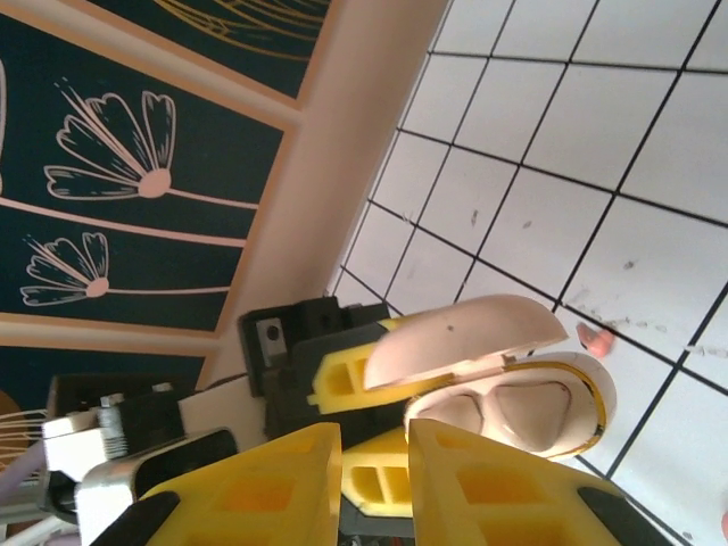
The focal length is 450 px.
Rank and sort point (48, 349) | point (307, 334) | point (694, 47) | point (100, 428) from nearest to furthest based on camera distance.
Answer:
point (100, 428) → point (307, 334) → point (694, 47) → point (48, 349)

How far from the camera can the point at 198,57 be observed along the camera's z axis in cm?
50.7

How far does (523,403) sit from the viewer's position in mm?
101

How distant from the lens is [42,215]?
49.0 centimetres

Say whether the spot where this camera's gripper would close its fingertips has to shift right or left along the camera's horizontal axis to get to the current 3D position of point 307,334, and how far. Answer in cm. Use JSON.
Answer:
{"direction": "left", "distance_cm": 2.5}

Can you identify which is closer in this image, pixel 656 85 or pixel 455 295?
pixel 656 85

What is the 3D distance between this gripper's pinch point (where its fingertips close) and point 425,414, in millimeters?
25

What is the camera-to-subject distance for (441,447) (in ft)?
0.25

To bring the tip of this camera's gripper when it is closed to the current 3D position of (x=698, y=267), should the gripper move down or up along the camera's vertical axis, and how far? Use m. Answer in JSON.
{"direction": "up", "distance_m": 0.041}

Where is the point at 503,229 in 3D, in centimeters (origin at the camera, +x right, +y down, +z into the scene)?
(13.7, -4.8, 44.1)

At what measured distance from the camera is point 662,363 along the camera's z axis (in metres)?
0.32

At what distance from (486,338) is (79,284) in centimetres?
57.9

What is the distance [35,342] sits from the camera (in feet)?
1.77

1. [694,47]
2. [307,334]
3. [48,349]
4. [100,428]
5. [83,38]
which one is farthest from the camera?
[48,349]

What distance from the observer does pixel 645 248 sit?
0.34 metres

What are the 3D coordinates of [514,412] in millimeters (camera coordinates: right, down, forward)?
(34, 30, 101)

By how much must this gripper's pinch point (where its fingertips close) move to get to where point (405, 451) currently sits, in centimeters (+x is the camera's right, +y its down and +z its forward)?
(1.1, 1.9, 4.6)

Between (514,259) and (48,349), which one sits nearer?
(514,259)

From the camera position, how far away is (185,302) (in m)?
0.62

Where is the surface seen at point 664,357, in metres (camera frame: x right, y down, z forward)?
(0.216, 0.057, 0.319)

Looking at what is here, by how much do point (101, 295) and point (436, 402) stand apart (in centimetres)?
56.3

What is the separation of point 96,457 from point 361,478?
0.08 meters

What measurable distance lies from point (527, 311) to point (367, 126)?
0.60m

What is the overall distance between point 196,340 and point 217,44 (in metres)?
0.39

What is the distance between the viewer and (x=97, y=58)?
45.9cm

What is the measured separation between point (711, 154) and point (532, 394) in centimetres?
32.2
